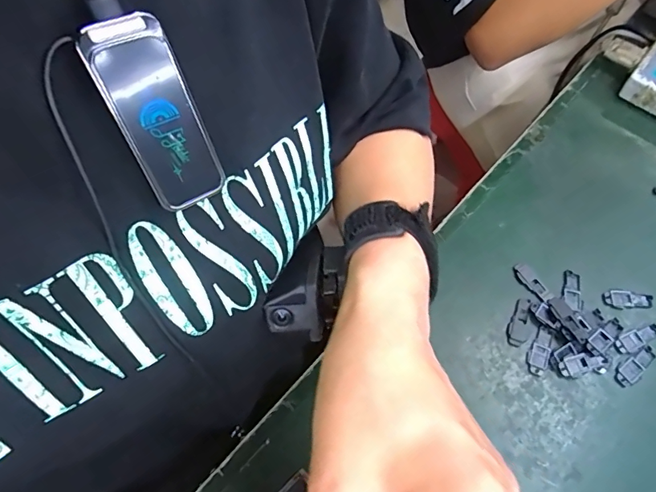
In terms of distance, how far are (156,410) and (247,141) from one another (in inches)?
5.50

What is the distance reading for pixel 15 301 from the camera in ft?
0.563

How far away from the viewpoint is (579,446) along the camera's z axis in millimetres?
294

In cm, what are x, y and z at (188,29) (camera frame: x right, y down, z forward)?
(-5.0, -7.9, 17.9)

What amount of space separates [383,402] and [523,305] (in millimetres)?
230

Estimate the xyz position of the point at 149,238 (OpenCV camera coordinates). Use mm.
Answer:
(-69, -3, 192)

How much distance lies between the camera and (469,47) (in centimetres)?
50.4

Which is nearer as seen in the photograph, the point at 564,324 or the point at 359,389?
the point at 359,389

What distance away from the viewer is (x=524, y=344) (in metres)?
0.329

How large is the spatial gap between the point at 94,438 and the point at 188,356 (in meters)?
0.053

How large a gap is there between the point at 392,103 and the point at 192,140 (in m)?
0.164

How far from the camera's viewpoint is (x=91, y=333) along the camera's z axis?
0.193 metres

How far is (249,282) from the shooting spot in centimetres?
22.3

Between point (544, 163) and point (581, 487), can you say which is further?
point (544, 163)

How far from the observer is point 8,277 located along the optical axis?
166 mm

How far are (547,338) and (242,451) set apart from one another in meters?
0.234

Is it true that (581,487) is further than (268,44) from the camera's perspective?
Yes

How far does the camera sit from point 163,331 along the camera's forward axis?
0.210 meters

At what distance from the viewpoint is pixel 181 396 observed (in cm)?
24.4

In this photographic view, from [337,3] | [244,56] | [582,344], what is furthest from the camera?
[582,344]

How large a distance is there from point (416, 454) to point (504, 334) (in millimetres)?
216

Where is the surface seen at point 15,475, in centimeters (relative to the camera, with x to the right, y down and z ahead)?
(-12.3, 9.2, 20.0)

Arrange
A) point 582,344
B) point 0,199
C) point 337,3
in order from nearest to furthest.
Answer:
point 0,199
point 337,3
point 582,344
